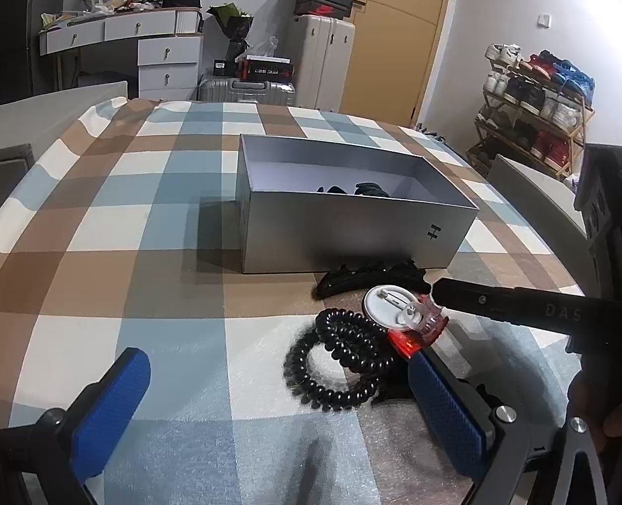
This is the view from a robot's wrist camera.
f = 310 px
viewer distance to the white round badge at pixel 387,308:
20.1 cm.
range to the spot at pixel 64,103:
34.6 cm.
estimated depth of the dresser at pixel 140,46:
114.1 cm.
